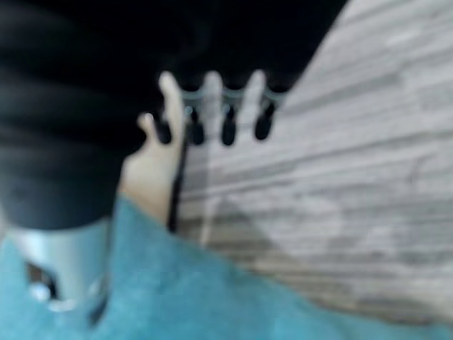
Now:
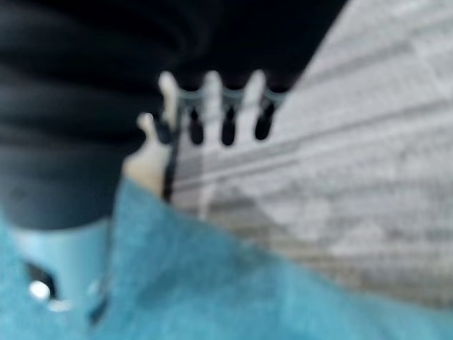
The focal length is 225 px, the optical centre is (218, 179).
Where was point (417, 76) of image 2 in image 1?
[405, 107]
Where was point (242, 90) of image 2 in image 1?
on the gripper
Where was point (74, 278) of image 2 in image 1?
moved
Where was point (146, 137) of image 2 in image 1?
on the gripper
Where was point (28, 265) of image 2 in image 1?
on the gripper
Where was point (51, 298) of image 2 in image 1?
on the gripper
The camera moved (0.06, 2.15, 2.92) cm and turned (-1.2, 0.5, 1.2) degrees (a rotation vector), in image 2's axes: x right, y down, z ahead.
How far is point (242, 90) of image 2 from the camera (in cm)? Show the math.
In image 1: it moves with the camera, so can't triangulate
Depth ≈ 10.5 cm
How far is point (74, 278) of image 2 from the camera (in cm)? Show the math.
In image 1: it moved, so can't triangulate
Depth ≈ 8.2 cm
